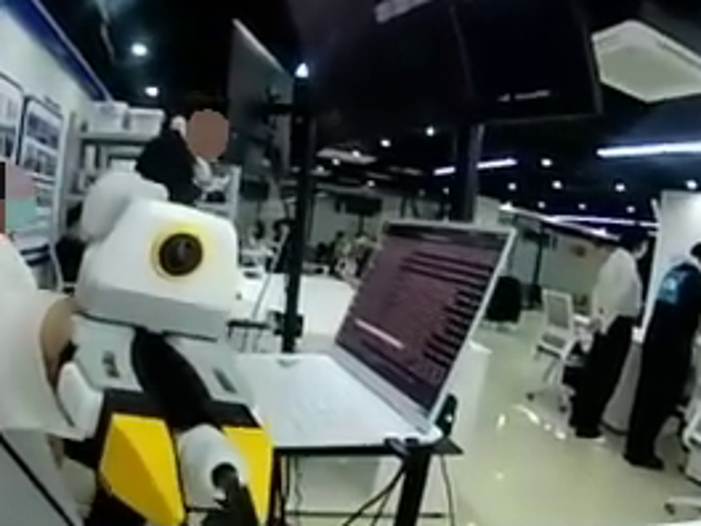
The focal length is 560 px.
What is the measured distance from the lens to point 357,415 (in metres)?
0.644

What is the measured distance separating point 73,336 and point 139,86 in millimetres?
5502

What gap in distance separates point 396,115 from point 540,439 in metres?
3.347

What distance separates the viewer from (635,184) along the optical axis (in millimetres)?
5793

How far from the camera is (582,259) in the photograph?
220.52 inches

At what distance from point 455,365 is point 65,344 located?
0.439 meters

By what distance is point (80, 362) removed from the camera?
21.7 cm

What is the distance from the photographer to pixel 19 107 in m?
3.187

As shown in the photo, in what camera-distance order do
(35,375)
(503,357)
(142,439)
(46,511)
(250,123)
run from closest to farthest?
(142,439) < (35,375) < (46,511) < (250,123) < (503,357)

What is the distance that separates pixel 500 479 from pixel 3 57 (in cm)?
384.7

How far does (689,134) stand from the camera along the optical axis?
4469 millimetres

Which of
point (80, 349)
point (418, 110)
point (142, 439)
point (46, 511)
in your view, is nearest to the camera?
point (142, 439)

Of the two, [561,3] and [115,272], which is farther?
[561,3]

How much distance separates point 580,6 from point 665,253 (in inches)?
237.59

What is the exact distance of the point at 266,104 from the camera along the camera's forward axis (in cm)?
156.4

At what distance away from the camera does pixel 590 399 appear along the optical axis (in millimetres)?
3791

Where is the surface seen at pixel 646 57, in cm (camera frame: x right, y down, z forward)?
(182.8, -137.2, 297.7)

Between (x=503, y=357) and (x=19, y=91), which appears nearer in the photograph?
(x=19, y=91)

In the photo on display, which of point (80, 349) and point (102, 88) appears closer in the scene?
point (80, 349)

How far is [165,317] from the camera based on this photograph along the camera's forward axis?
269 mm

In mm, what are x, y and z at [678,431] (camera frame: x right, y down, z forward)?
(2337, 1013, 3319)

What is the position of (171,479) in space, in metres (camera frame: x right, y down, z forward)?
(-0.060, 0.072, 0.171)

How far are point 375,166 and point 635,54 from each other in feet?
8.443
